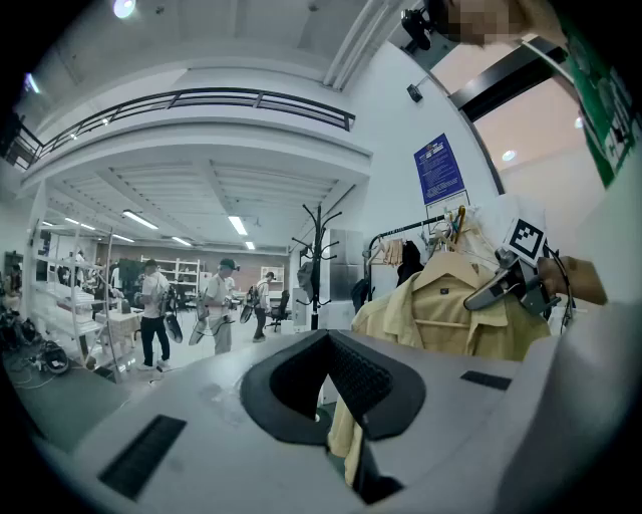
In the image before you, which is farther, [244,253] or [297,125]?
[244,253]

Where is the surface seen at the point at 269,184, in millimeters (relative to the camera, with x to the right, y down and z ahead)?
(-840, -1133, 2172)

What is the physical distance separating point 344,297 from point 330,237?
564 millimetres

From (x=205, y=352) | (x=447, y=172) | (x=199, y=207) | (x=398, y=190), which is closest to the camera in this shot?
(x=447, y=172)

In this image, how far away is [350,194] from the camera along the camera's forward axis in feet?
6.574

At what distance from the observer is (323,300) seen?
1.381m

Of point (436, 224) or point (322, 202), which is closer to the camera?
point (436, 224)

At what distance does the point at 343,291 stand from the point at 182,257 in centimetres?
583.5

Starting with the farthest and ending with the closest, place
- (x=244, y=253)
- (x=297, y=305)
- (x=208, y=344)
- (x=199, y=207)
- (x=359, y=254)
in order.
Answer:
(x=244, y=253)
(x=199, y=207)
(x=208, y=344)
(x=297, y=305)
(x=359, y=254)

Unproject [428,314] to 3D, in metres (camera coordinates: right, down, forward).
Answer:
(0.237, 0.131, 0.287)

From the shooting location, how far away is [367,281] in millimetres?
1127

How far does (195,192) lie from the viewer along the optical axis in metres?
2.137

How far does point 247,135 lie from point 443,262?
1757mm

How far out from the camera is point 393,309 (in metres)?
0.316

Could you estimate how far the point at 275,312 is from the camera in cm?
400.0

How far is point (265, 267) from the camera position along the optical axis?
4.774m

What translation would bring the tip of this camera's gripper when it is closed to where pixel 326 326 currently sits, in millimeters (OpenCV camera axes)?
(23, 539, 1090)

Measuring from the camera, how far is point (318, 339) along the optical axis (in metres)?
0.093

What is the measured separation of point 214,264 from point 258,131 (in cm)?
491.7

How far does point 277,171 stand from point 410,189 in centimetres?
169.2

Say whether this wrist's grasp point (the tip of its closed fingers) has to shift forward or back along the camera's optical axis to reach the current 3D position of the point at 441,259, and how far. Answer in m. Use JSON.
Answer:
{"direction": "forward", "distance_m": 0.166}

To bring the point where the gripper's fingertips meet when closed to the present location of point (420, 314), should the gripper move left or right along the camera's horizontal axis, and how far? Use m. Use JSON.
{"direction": "right", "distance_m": 0.216}

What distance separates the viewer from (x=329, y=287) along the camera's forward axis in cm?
131.0

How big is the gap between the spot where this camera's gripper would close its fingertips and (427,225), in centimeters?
98.0

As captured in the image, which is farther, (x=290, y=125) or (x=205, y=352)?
(x=205, y=352)

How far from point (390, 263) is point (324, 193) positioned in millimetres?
2033

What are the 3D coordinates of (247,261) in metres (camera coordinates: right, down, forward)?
(-2.569, 0.179, 4.829)
